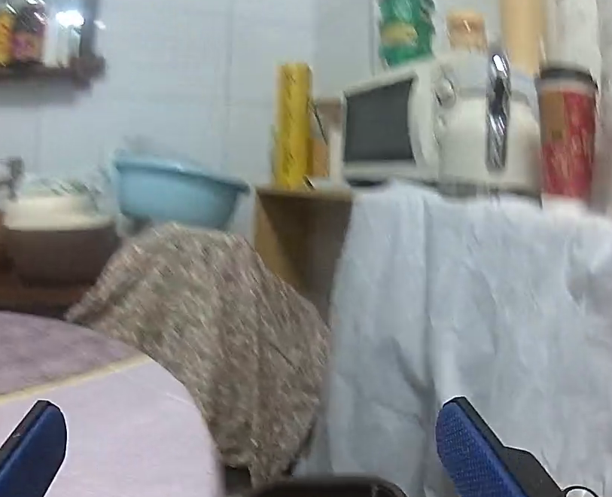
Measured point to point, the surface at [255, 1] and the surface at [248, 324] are 3.5ft apart.
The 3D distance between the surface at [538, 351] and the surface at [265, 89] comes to 4.0ft.
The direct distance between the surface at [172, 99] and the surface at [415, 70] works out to 2.6ft.
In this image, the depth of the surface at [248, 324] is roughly 3.3ft.
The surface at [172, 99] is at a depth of 4.3ft.
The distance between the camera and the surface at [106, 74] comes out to 4.0ft.
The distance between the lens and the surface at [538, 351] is 1.5ft.
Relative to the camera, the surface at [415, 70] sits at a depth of 2.8ft.
